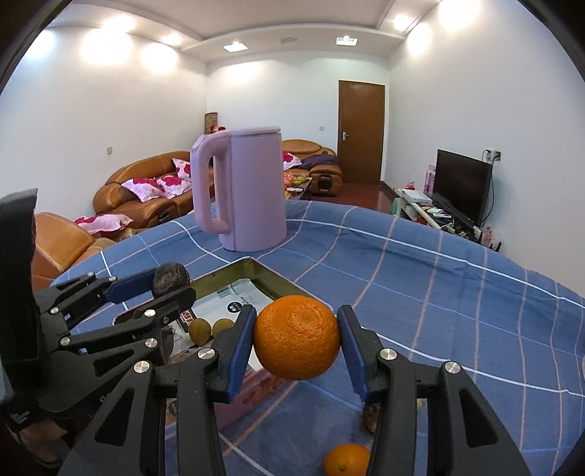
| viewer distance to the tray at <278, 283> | 27 cm. |
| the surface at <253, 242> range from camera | 40 cm. |
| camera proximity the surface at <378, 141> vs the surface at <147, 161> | The surface at <147, 161>. |
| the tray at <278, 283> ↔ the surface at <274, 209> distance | 17 cm. |
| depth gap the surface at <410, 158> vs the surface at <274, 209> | 226 cm. |
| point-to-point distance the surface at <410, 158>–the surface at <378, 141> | 130 cm. |
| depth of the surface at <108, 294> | 13 cm. |
